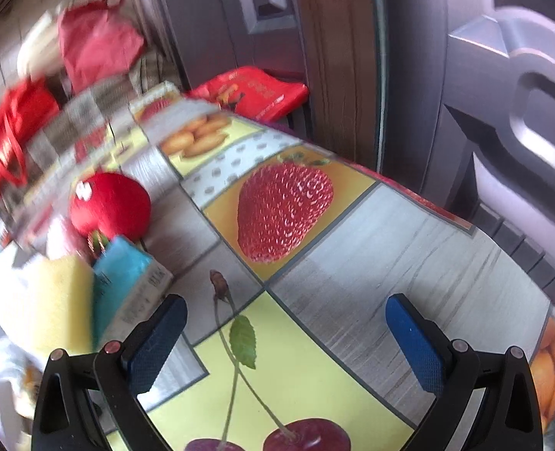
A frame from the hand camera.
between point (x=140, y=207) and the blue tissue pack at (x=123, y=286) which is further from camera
Point (x=140, y=207).

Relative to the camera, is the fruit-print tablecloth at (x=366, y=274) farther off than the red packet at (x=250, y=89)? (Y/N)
N.

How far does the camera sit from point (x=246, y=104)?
About 540 millimeters.

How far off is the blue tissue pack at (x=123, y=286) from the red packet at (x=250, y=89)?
About 599 millimeters.

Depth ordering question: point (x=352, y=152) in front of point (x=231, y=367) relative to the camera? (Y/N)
N.

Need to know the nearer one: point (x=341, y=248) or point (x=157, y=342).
Point (x=157, y=342).

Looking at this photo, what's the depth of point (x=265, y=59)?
About 550 millimeters.

